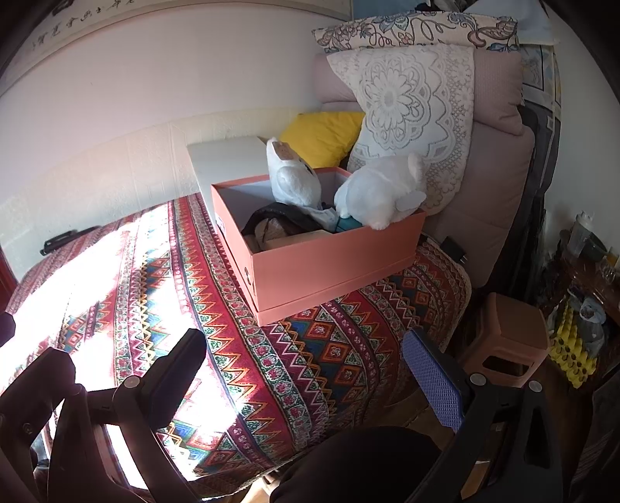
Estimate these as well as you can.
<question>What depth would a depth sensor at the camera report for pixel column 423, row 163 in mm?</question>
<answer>Roughly 293mm</answer>
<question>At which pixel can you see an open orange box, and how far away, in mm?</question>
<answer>column 329, row 263, 334mm</answer>
